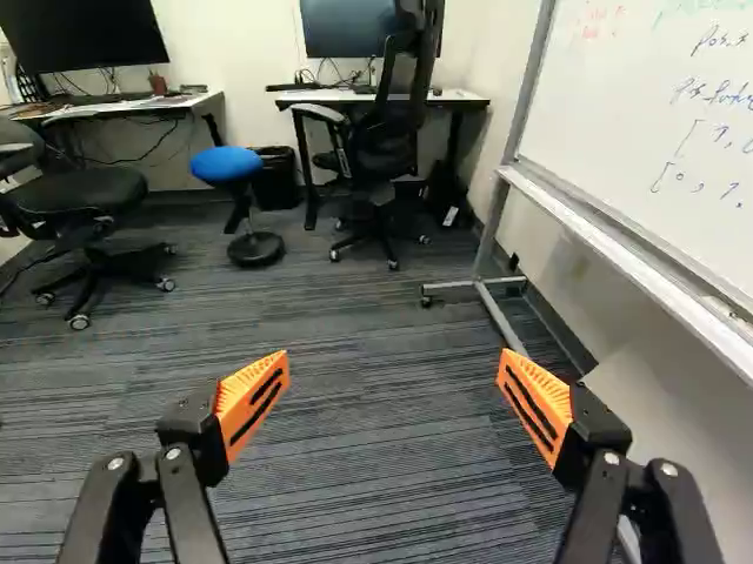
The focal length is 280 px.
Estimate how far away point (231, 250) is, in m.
1.64
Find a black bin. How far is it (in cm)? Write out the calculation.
Position in the image: (279, 179)
Edge pixels: (272, 146), (278, 209)
Size in the image = sqrt((278 - 272)^2 + (209 - 146)^2) = 63 px
Physical size: about 45.5 cm
Distance from the camera = focal length * physical size / size in the image = 280 * 45.5 / 63 = 202.2 cm
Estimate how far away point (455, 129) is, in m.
2.06
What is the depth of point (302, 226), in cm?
203.2
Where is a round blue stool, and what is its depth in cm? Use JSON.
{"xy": [226, 165], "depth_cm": 126.3}
